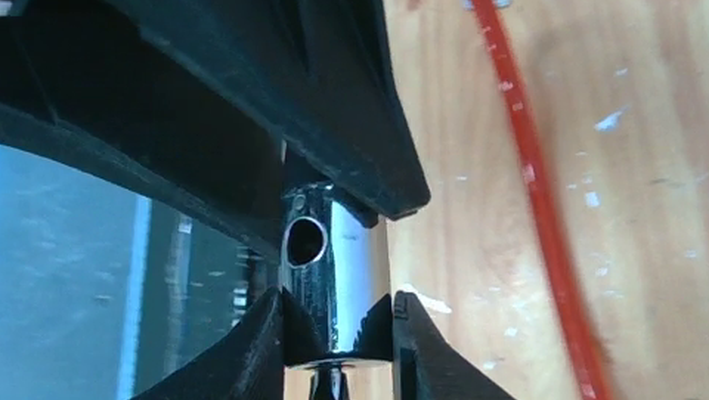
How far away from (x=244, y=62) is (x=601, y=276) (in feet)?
0.807

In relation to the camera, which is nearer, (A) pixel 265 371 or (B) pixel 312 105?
(A) pixel 265 371

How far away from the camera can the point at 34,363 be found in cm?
59.2

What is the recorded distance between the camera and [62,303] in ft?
1.946

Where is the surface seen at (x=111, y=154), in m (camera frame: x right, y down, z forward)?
(-0.053, -0.010, 0.142)

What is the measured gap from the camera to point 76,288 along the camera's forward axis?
58.8cm

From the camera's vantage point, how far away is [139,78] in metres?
0.151

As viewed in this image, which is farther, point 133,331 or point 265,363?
point 133,331

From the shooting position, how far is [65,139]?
0.139 meters

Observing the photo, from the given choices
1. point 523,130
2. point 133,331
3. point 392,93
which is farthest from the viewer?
point 133,331

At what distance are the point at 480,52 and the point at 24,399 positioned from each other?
509 millimetres

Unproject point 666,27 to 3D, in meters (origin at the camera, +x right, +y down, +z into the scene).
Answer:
(0.162, -0.089, 0.326)

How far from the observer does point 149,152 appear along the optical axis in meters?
0.145

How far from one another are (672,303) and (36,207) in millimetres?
630

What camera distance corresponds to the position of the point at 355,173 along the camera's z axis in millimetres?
131

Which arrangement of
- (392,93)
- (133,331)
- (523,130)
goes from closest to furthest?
(392,93)
(523,130)
(133,331)

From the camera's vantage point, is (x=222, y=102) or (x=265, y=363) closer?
(x=265, y=363)

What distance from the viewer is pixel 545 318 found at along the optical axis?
31.7 cm

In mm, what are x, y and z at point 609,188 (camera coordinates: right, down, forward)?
(129, -6, 318)

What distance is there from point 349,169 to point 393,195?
0.040ft

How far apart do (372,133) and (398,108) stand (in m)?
0.015

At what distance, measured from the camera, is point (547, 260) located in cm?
32.1
